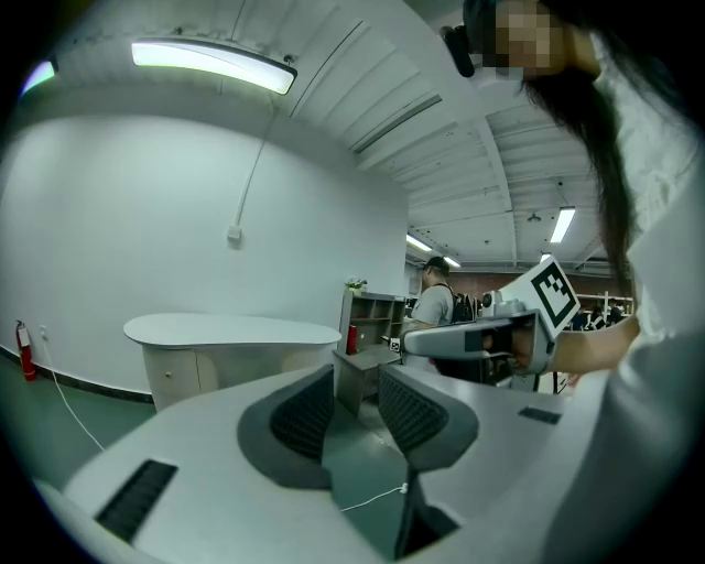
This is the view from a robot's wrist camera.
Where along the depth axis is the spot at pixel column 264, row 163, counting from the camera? It's 106.9 cm away.
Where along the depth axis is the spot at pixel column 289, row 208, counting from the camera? It's 122.7 cm away.
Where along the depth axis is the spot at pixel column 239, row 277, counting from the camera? It's 103.6 cm away.
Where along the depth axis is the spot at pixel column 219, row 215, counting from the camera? It's 92.2 cm away.
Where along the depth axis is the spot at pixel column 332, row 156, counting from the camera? It's 142.6 cm away.
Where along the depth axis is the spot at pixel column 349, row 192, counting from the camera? It's 157.6 cm away.
